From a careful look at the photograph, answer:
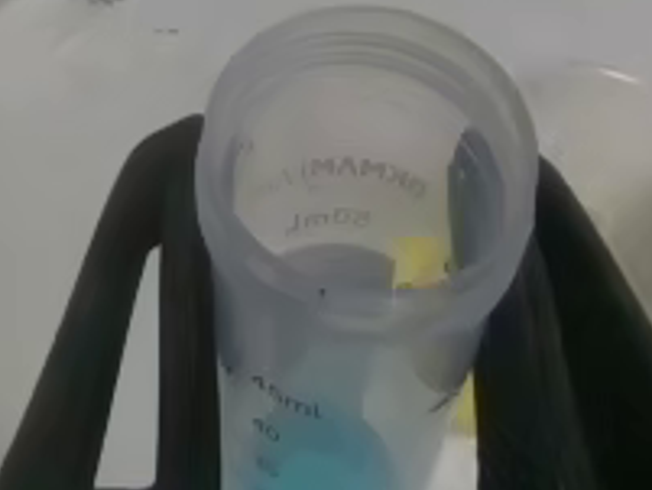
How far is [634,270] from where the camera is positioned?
0.402m

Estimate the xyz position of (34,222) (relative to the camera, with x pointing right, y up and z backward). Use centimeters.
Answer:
(-9.6, 0.7, -33.9)

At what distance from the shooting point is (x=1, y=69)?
0.360m

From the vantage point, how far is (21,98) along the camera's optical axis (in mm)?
357

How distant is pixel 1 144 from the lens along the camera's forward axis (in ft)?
1.141

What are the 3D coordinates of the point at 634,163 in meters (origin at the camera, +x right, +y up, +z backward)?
(0.121, 0.032, -0.426)

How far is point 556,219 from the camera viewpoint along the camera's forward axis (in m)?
0.107

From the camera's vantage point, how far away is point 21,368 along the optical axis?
318mm

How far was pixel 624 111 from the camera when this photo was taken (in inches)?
17.18

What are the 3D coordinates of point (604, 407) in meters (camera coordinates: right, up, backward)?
(0.023, -0.013, -0.090)

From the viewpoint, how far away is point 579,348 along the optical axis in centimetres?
9.5

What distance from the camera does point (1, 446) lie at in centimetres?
30.6
